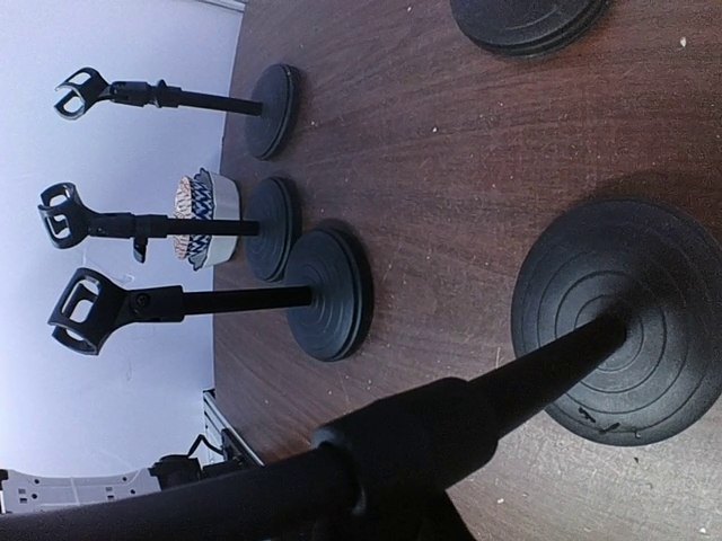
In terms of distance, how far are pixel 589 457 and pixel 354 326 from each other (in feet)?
0.595

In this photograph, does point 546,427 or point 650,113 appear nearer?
point 650,113

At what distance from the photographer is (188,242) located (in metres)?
0.456

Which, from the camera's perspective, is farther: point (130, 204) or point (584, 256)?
point (130, 204)

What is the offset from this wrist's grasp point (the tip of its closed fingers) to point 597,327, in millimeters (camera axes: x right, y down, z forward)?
(84, -32, 31)

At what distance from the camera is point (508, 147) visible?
0.195m

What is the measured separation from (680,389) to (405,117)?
0.762ft

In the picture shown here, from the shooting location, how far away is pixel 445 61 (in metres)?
0.226

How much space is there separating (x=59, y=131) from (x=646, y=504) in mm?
739

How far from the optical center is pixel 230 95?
0.536 m

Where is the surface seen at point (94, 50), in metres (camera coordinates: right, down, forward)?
(-0.434, -0.347, 0.434)

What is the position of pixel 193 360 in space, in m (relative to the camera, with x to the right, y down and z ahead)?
(-0.306, 0.164, 0.617)

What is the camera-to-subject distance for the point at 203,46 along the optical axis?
0.549 meters

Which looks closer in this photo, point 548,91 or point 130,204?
point 548,91

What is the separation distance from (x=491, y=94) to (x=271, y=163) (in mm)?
278

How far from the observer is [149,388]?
0.573m

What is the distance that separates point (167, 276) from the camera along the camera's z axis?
55.3 cm

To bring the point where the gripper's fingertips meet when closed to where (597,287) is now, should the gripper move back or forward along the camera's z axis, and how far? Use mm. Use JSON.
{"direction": "forward", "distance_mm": 50}

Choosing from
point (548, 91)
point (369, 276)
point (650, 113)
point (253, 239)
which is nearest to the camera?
point (650, 113)

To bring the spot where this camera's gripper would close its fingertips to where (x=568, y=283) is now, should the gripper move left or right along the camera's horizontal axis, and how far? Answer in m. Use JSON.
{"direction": "right", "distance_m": 0.087}

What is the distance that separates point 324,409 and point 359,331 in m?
0.104

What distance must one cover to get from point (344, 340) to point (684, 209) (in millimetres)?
235

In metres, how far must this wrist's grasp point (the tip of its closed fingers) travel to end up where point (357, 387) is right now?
0.208

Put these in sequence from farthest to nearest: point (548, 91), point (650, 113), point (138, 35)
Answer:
point (138, 35)
point (548, 91)
point (650, 113)

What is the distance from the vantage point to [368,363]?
286 mm

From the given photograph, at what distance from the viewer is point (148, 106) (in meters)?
0.502

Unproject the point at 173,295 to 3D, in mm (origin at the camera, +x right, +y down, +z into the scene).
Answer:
(-128, 19, 232)
